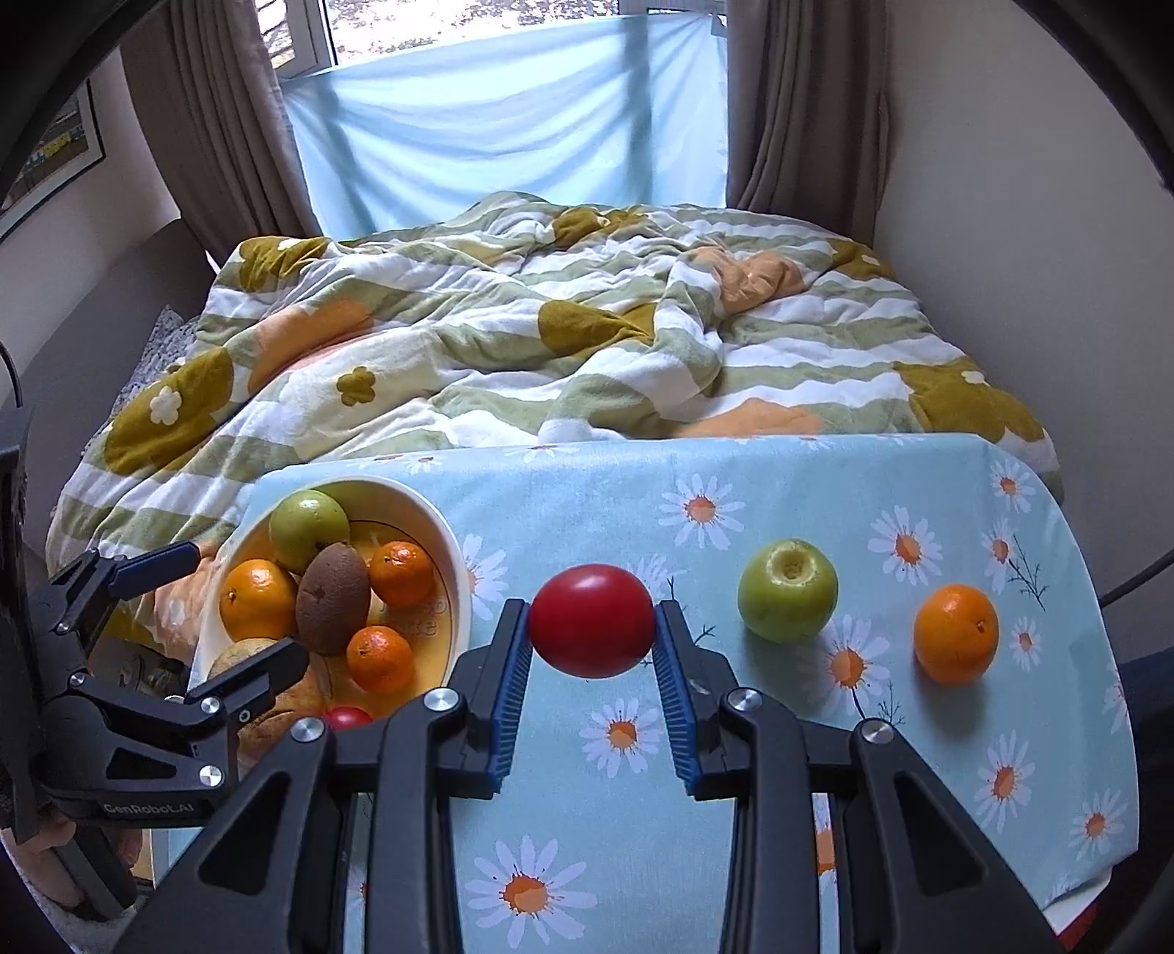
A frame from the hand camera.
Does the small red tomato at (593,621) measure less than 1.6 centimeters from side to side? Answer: no
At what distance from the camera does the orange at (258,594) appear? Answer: It's 20.3 centimeters away.
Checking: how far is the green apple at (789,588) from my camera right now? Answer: Looks like 19.3 centimeters.
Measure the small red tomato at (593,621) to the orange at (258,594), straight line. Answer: About 21.5 centimeters.
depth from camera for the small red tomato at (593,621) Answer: The small red tomato at (593,621) sits about 10.3 centimeters away.
